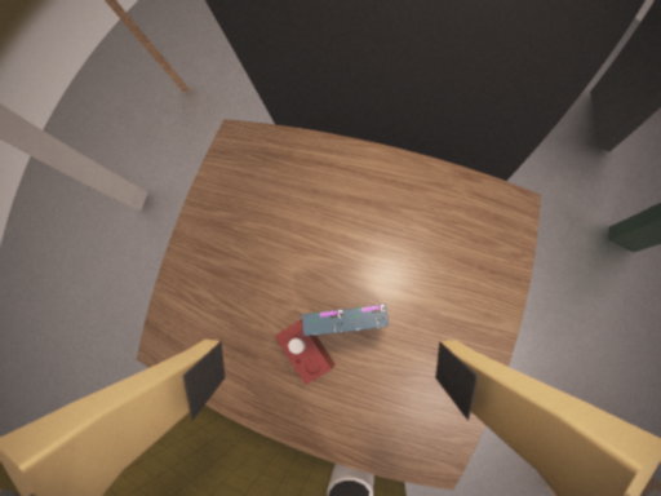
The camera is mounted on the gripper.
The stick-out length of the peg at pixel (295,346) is 1.7 cm.
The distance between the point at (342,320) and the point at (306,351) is 14.6 cm.
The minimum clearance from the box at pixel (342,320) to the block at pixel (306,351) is 2.1 cm.
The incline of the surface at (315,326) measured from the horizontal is 0 deg.
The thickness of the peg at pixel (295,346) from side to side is 2.5 cm.
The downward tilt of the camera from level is 75 deg.
